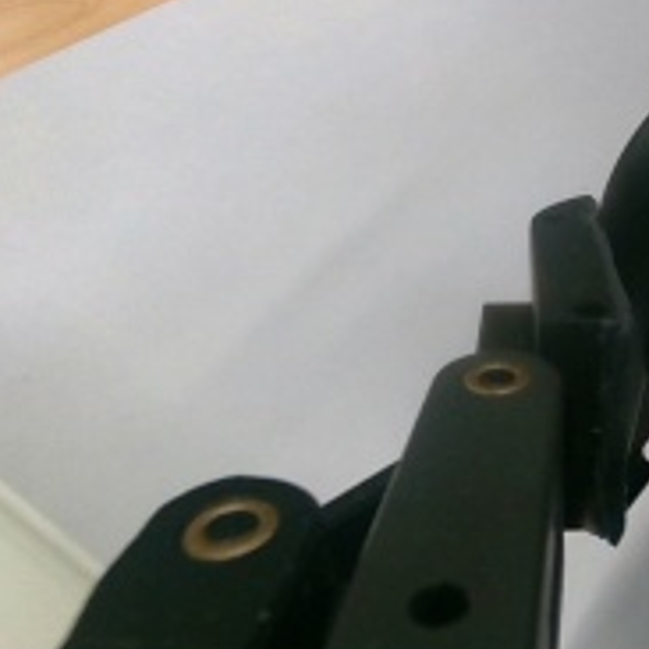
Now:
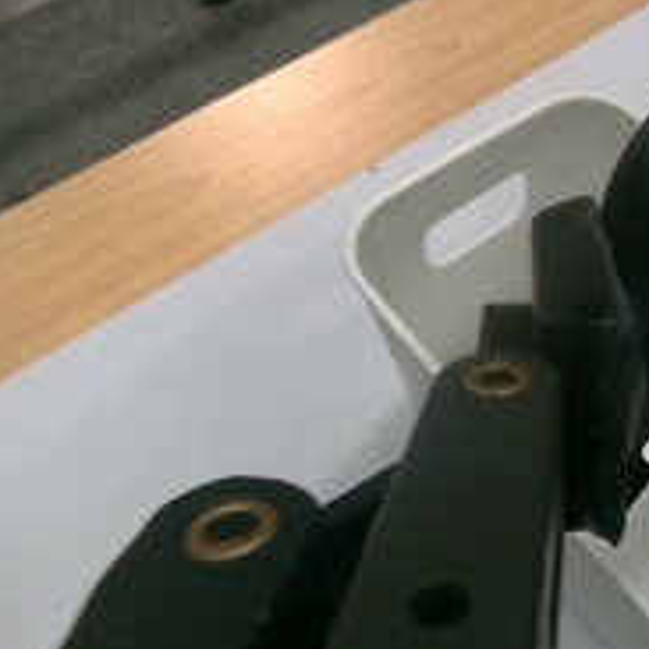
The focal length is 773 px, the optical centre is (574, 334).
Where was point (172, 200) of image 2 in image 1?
out of view
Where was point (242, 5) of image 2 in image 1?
out of view
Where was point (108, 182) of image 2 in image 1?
out of view
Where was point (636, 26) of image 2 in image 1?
out of view
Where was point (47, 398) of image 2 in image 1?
out of view
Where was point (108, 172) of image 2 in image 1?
out of view
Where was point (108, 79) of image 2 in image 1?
out of view
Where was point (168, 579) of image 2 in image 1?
on the gripper
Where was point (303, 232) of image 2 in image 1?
out of view
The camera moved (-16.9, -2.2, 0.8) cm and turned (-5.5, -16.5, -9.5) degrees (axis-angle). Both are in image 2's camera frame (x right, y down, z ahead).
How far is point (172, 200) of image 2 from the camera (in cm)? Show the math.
Same point in image 1: out of view, so can't triangulate
Depth ≈ 35.3 cm
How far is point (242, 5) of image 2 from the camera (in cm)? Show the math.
Same point in image 1: out of view, so can't triangulate
Depth ≈ 138.3 cm
